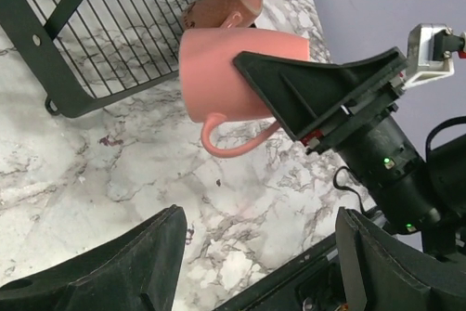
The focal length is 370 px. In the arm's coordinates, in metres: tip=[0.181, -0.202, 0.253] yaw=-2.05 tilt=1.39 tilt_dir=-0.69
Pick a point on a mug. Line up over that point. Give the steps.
Mug: at (233, 4)
Where the gripper would land: (41, 273)
Error right in the picture ~ 0.092 m
Error up in the picture ~ 0.300 m
Picture right, in the arm's axes = (cos(yaw), sin(yaw)) = (cos(-2.05), sin(-2.05)) = (-0.461, -0.887)
Picture up, in the arm's axes = (-sin(yaw), cos(yaw)) = (0.887, -0.461)
Move = error right * picture right + error up * picture up = 0.092 * (-0.461, -0.887) + 0.300 * (0.887, -0.461) = (0.224, -0.220) m
Target = tip + move = (0.181, -0.202) + (0.224, -0.220) = (0.405, -0.422) m
Distance to move = sqrt(0.224**2 + (-0.220)**2) = 0.314 m
Already lined up (within 0.02 m)? 0.314 >= 0.02, so no
